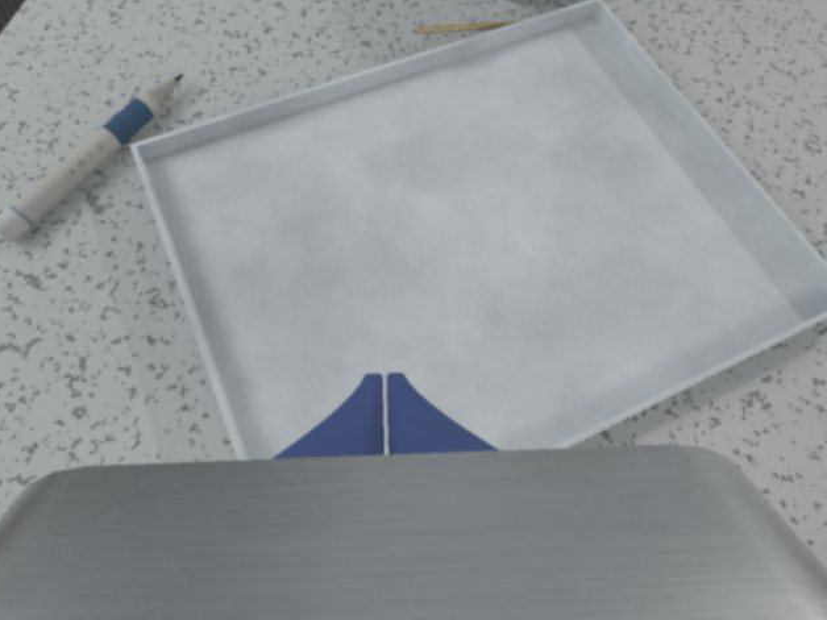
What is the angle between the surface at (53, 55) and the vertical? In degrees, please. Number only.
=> 90
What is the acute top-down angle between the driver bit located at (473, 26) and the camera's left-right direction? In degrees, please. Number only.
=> 8
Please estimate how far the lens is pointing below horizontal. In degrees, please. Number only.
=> 66
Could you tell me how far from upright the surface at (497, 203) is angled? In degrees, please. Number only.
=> 90
